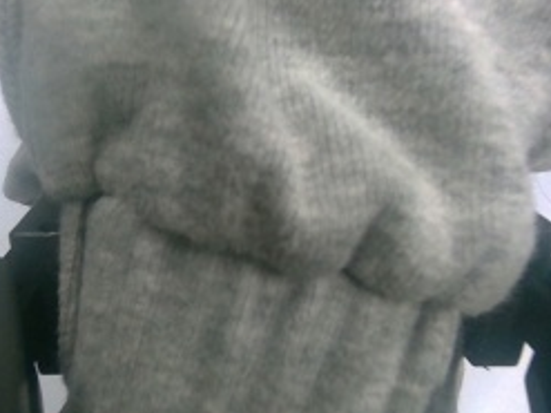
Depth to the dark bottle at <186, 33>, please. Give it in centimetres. I don't see a dark bottle.
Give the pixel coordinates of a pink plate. No pink plate in view, so I can't say.
